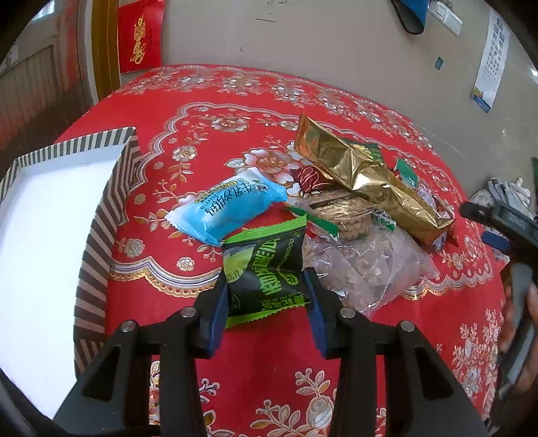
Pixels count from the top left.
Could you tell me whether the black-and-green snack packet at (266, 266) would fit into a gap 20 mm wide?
no
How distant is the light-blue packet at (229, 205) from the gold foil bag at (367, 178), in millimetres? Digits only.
115
